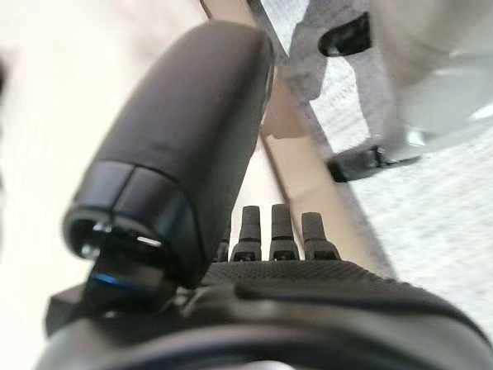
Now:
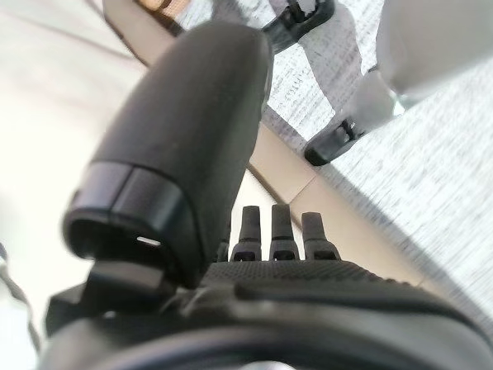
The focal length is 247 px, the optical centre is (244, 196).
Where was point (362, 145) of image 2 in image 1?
[385, 177]
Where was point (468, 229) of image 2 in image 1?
[464, 300]
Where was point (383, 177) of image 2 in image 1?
[397, 216]
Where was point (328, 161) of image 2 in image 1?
[347, 180]
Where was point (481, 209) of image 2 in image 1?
[485, 285]
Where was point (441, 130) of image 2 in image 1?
[474, 191]
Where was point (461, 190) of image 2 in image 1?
[471, 258]
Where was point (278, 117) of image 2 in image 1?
[314, 120]
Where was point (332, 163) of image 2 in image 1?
[350, 183]
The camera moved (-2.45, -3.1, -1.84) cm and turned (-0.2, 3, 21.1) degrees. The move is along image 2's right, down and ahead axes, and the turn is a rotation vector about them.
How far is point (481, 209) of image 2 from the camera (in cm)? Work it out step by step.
In image 1: (485, 285)
Lens distortion: small
Without the rotation = (485, 285) rotated by (0.2, -3, -21.1) degrees = (476, 194)
Parallax in y = 194 - 209 = -15 px
Pixels from centre = 194 - 196 = -2 px
Depth = (focal length * move down - pixels from centre * move ahead) / parallax = (247 * (-3.1) - (-2) * (-1.84)) / (-15) = (-765.7 - 3.68) / (-15) = -769.38 / (-15) = 51.3 cm
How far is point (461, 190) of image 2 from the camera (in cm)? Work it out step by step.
In image 1: (471, 258)
Lens distortion: small
Without the rotation = (471, 258) rotated by (0.2, -3, -21.1) degrees = (455, 175)
Parallax in y = 175 - 190 = -15 px
Pixels from centre = 175 - 196 = -21 px
Depth = (focal length * move down - pixels from centre * move ahead) / parallax = (247 * (-3.1) - (-21) * (-1.84)) / (-15) = (-765.7 - 38.64) / (-15) = -804.34 / (-15) = 53.6 cm
